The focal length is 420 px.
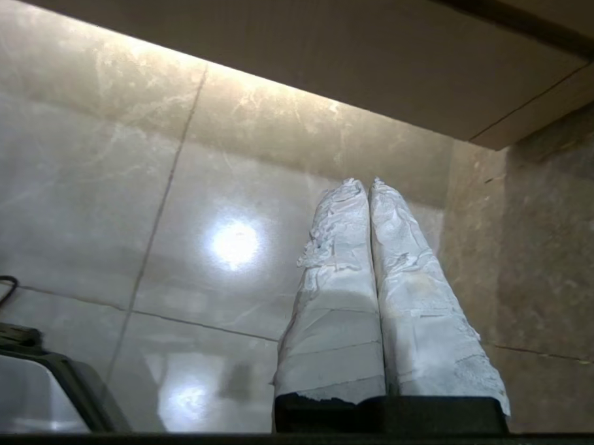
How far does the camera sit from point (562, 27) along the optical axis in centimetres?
40.0

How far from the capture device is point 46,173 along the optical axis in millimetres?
748

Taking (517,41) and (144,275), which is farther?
(144,275)

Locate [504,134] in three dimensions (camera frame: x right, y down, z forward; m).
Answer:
(0.309, -0.132, 0.606)

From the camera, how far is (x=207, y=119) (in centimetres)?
80.5

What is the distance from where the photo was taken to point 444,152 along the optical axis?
870 mm

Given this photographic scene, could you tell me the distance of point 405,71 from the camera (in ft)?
1.725

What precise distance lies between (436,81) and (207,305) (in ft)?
1.678

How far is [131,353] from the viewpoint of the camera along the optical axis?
28.08 inches

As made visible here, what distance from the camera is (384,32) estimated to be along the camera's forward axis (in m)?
0.468

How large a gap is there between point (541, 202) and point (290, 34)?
1.321 feet

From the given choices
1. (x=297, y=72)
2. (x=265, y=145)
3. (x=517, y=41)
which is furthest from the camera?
(x=265, y=145)

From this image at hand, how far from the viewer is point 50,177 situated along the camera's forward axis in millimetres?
747

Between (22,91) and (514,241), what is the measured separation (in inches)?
33.63

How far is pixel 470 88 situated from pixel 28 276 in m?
0.731

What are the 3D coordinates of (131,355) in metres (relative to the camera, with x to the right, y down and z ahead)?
(-0.271, 0.218, 0.713)

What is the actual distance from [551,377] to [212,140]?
2.149 ft

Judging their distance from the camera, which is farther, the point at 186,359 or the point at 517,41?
the point at 186,359

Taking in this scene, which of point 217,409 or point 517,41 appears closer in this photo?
point 517,41

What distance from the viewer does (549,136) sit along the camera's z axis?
1.865ft

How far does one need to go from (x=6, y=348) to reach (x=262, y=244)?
0.395m

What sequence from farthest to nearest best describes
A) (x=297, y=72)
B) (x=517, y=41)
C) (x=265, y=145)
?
(x=265, y=145) → (x=297, y=72) → (x=517, y=41)

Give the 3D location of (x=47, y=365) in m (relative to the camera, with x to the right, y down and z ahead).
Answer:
(-0.284, 0.164, 0.502)
